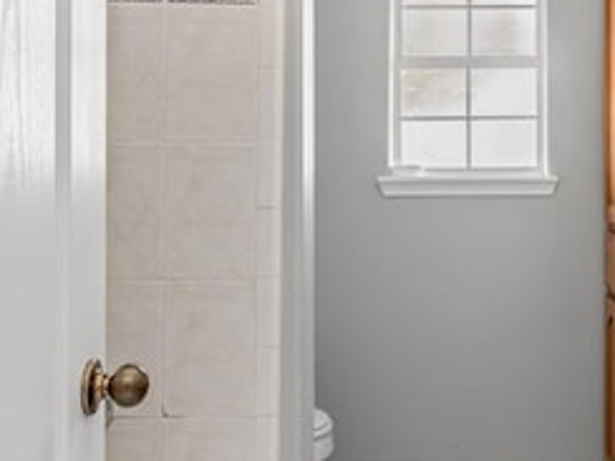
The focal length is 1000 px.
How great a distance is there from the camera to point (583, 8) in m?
3.66

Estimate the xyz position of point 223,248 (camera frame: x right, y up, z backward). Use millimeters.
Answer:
(-167, -36, -2140)

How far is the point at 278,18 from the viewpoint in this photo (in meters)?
2.12

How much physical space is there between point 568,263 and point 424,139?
75cm

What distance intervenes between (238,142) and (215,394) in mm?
527

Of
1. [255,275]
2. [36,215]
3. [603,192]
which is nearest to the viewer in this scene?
[36,215]

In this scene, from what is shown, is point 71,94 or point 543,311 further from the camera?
point 543,311

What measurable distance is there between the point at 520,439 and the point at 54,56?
311 centimetres

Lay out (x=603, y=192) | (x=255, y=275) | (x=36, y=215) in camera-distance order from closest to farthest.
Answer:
(x=36, y=215) → (x=255, y=275) → (x=603, y=192)

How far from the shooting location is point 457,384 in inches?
150

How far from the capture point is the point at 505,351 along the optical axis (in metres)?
3.77

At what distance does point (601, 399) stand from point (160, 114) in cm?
227

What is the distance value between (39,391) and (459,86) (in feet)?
10.2

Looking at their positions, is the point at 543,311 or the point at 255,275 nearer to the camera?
the point at 255,275

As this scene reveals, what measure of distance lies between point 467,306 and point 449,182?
480mm

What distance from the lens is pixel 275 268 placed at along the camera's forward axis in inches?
83.9

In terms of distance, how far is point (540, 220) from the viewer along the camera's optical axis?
3.73 m

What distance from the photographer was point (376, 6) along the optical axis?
383cm

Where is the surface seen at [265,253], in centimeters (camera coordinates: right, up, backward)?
(-8, -5, -213)

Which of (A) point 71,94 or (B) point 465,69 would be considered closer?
(A) point 71,94

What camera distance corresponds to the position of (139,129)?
85.2 inches

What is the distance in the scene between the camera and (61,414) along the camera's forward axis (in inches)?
41.2

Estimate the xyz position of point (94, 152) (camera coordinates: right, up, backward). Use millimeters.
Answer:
(-219, 83, -1120)
